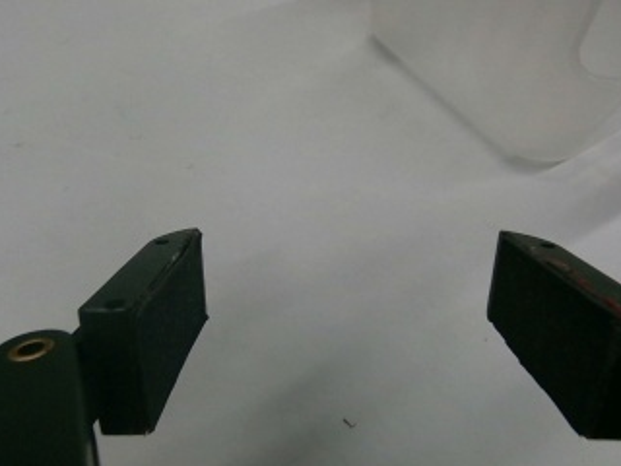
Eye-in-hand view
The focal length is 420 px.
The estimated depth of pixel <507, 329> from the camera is 10 cm.
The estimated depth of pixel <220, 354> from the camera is 14 cm.
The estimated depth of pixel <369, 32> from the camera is 24 cm.
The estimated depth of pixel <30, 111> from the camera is 21 cm.
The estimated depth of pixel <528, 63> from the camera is 16 cm.
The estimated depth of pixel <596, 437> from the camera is 7 cm.
